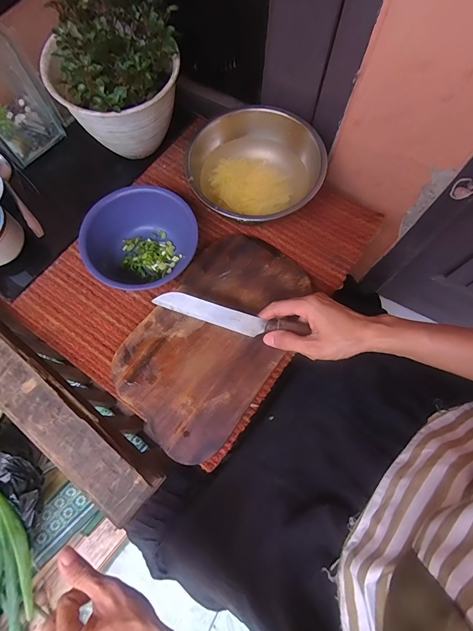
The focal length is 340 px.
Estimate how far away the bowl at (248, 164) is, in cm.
50.4
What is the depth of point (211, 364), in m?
0.45
